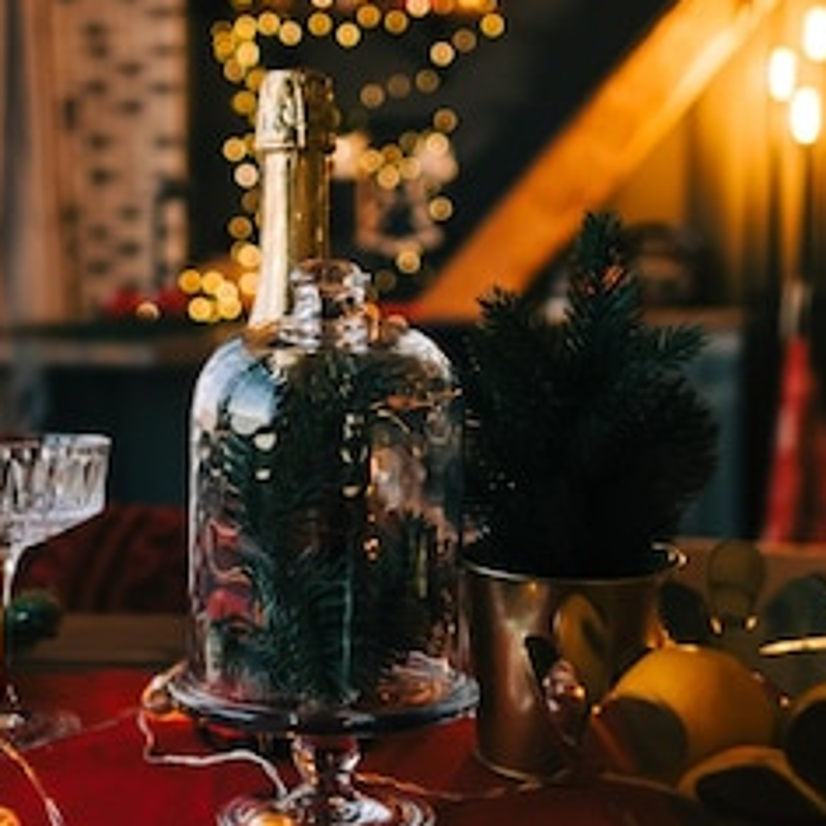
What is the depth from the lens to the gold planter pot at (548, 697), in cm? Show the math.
Edge pixels: (540, 576), (540, 780)
Physical span across the view ≈ 12.0 cm
Span in the image = 780 - 576 = 204 px
Focal length ≈ 1580 px
Distance from the camera = focal length * physical span / span in the image = 1580 * 12.0 / 204 = 92.9 cm
